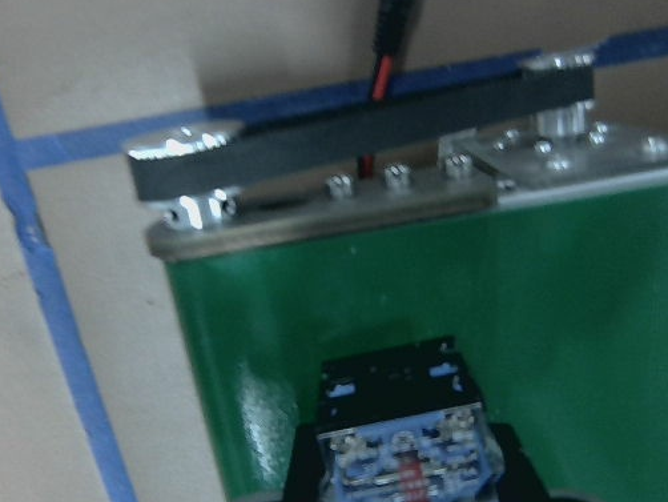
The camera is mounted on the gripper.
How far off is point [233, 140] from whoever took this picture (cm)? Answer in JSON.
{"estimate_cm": 14}
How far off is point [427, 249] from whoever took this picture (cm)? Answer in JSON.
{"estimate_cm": 14}
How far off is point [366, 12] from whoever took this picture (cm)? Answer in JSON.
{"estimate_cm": 19}
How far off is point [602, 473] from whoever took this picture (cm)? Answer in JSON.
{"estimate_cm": 17}
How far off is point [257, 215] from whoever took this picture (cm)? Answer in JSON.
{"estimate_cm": 14}
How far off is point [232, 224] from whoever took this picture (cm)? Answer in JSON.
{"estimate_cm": 14}
